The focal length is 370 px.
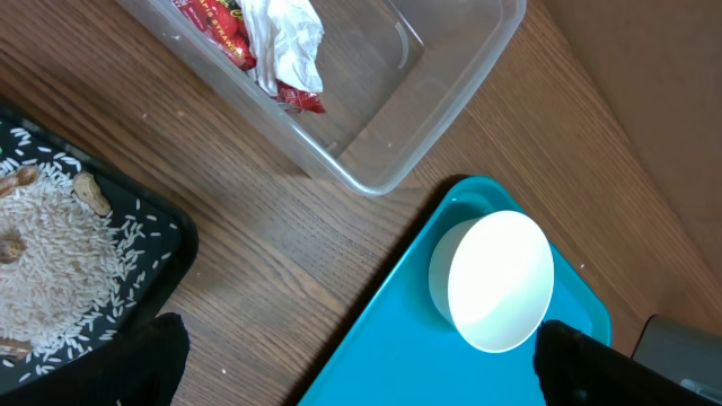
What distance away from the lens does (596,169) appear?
43.5 cm

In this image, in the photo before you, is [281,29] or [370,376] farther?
[370,376]

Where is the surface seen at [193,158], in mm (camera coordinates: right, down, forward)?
(-115, -31, 249)

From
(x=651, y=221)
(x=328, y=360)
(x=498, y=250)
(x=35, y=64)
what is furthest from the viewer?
(x=651, y=221)

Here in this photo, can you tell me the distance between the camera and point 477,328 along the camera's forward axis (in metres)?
0.33

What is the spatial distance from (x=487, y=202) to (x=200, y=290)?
10.33 inches

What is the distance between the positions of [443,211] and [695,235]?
17.71 inches

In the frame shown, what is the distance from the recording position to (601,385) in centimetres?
7.0

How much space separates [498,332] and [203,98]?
0.31 meters

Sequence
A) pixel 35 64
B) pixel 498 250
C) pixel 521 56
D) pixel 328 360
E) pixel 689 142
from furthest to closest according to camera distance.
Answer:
pixel 689 142 > pixel 521 56 > pixel 498 250 > pixel 328 360 > pixel 35 64

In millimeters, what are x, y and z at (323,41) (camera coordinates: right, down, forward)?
(-31, -127, 285)

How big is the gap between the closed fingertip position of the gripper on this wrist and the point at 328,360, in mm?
207

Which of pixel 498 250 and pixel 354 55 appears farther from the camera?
pixel 498 250

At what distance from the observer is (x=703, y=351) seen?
0.42 metres

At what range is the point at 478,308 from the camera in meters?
0.34

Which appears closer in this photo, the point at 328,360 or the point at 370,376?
the point at 328,360

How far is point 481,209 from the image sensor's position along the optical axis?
35.3cm

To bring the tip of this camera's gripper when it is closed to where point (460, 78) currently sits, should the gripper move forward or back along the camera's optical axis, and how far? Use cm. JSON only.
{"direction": "forward", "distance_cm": 14.0}

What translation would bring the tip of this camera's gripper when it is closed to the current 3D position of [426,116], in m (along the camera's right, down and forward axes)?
(0.042, -0.089, 0.135)

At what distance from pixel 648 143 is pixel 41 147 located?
23.41 inches

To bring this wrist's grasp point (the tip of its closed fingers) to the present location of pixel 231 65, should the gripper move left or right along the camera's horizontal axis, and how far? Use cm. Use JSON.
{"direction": "left", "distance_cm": 5.9}

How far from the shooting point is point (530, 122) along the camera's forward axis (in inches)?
15.19

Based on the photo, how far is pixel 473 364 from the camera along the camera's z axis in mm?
360

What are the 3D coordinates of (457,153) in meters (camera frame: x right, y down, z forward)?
(0.089, -0.047, 0.345)

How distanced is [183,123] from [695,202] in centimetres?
60.6

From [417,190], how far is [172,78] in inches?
8.19

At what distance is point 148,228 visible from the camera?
0.23m
